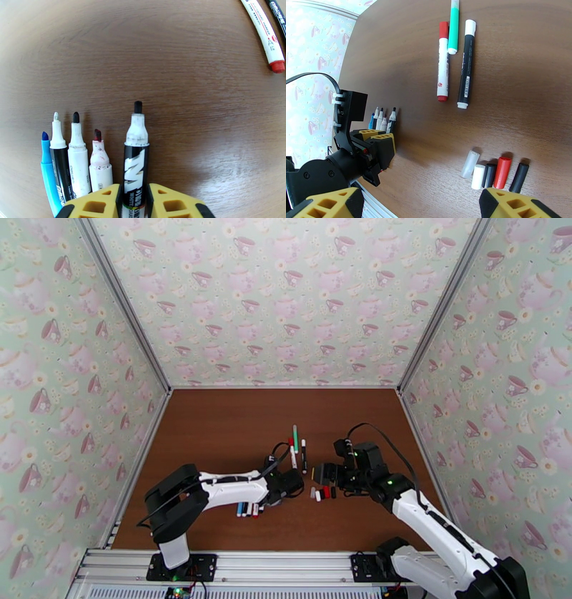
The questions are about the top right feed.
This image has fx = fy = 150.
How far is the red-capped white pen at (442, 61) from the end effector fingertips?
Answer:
192 millimetres
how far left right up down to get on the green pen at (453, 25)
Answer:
45 millimetres to the right; 128 millimetres up
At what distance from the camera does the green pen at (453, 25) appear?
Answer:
210 millimetres
